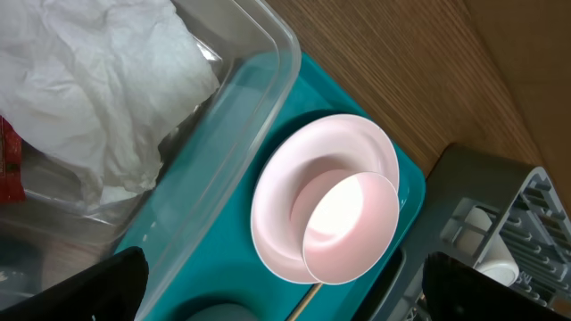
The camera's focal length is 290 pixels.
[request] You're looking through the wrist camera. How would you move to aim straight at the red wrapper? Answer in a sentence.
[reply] For the TCP to aim directly at the red wrapper, the required in-plane correction is 0.165 m left and 0.005 m up.
